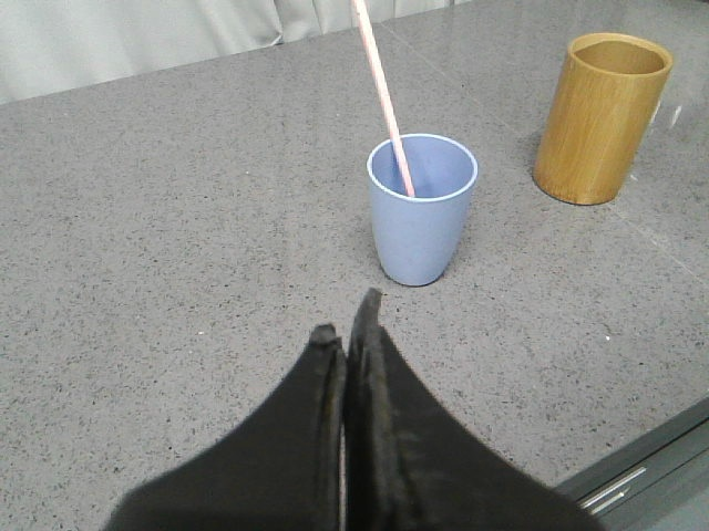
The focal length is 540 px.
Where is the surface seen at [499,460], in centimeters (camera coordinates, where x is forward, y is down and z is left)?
(7.2, 2.9, -1.9)

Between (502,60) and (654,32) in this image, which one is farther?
(654,32)

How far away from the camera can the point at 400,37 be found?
768 mm

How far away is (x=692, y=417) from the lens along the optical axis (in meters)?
0.370

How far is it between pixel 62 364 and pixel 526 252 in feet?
1.230

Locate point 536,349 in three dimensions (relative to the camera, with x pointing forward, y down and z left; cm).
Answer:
(40.0, 7.9, -13.3)

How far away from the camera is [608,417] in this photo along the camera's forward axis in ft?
1.188

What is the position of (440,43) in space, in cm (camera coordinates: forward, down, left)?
(75.2, -27.2, -11.7)

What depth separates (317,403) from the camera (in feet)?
0.278

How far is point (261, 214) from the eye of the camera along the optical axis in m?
0.509

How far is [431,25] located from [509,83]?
0.187 metres

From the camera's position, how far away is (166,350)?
404 mm

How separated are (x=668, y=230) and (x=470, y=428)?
27.4cm

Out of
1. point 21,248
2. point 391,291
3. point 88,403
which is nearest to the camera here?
point 88,403

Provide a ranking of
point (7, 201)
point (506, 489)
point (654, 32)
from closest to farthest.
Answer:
1. point (506, 489)
2. point (7, 201)
3. point (654, 32)

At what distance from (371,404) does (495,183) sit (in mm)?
476

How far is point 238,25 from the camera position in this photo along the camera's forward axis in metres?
0.721

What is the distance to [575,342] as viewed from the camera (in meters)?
0.403

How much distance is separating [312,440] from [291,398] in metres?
0.015

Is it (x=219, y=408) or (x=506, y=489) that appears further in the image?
(x=219, y=408)

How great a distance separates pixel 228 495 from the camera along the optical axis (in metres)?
0.059

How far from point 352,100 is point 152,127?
23.2 cm

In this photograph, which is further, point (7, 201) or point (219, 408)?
point (7, 201)
